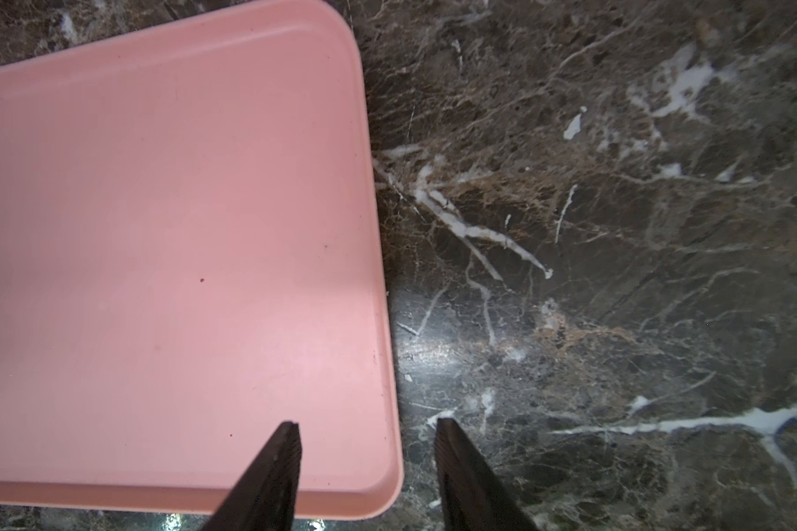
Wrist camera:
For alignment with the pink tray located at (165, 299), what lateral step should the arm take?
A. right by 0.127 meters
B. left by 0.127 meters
B.
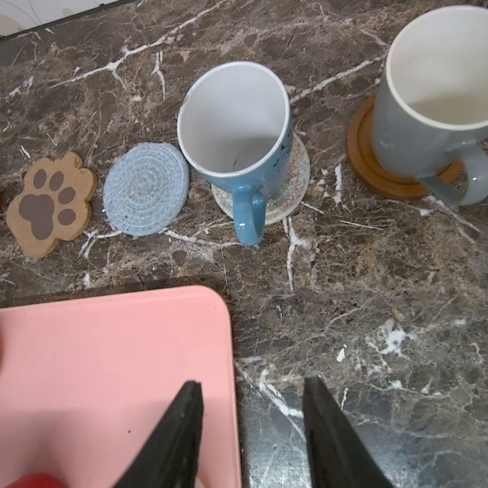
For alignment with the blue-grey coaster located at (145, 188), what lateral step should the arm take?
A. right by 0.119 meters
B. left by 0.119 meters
B.
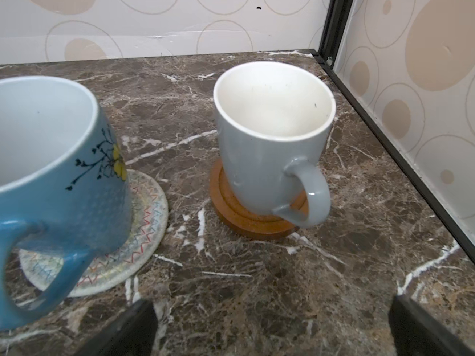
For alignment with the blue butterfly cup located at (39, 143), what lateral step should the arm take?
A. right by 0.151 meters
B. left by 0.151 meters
B.
